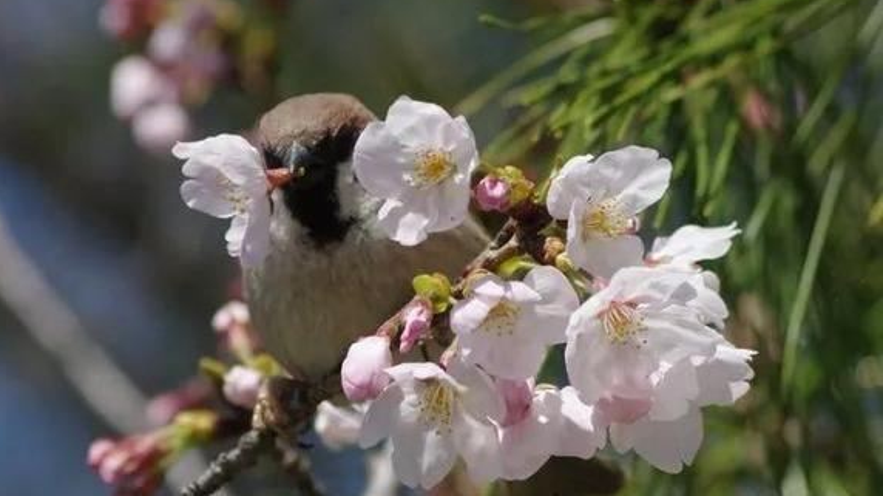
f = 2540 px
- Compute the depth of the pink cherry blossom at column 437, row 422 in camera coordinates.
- 59.2 cm.
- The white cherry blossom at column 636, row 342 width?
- 3.7 cm.
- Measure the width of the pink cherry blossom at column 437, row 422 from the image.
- 3.1 cm.
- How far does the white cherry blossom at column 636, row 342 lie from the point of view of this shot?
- 57.4 cm.
